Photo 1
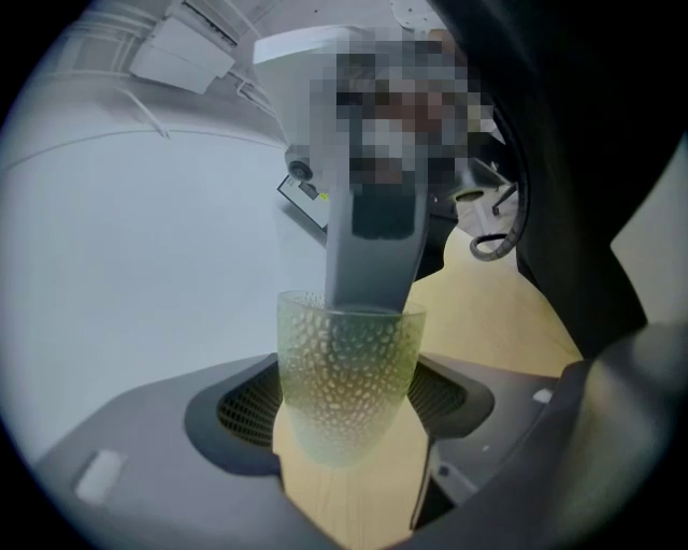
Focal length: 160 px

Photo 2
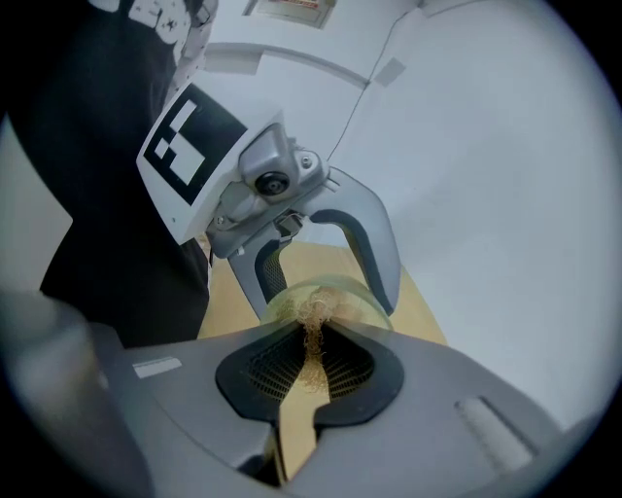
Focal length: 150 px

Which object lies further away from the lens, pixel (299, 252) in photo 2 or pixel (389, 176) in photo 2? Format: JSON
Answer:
{"answer": "pixel (389, 176) in photo 2"}
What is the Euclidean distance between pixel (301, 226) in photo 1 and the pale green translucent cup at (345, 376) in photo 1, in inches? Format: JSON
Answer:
{"answer_in": 46.2}
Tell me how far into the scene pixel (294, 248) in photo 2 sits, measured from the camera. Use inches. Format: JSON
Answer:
{"answer_in": 16.2}
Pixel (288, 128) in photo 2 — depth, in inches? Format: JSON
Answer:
{"answer_in": 30.6}
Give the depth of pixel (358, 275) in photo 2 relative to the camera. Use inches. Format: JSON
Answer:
{"answer_in": 15.3}
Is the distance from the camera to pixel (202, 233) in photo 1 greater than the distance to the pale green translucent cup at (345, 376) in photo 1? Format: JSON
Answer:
{"answer": true}
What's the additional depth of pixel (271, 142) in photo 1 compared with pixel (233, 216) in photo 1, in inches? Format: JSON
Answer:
{"answer_in": 48.0}
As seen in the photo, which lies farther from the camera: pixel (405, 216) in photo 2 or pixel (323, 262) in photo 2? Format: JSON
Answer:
{"answer": "pixel (405, 216) in photo 2"}
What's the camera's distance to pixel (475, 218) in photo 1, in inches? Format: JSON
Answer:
{"answer_in": 52.1}
